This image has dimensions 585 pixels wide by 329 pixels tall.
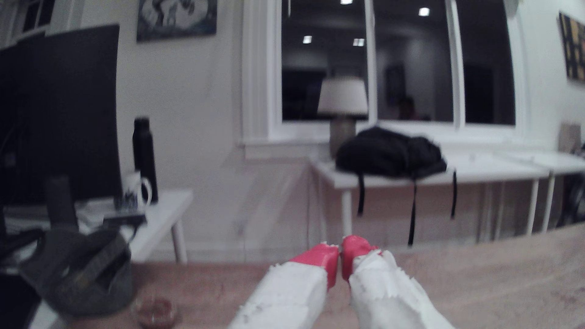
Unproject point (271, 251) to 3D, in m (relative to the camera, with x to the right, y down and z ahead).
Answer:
(-0.190, 0.421, 1.967)

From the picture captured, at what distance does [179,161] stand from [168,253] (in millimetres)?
484

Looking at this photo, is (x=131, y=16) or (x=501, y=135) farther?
(x=501, y=135)

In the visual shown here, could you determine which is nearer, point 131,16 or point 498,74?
point 131,16

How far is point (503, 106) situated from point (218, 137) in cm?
172.5

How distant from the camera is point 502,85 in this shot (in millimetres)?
2038

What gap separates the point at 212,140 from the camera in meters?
1.854

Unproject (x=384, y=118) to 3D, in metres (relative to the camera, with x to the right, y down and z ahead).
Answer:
(0.423, -0.297, 2.007)

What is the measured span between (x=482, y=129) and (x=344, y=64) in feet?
3.022

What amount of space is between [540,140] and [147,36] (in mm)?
2510

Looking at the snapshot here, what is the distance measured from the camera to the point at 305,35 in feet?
6.175

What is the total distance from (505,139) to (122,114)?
88.82 inches

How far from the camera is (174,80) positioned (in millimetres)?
1789

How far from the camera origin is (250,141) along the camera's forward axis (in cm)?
186.9

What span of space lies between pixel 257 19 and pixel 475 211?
5.424ft

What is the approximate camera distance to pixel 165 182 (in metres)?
1.855

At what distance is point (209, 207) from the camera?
189.8 cm

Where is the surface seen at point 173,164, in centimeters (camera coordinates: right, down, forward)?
(-69.2, -4.0, 184.7)

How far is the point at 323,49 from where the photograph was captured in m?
1.904

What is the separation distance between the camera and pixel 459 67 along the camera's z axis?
78.21 inches
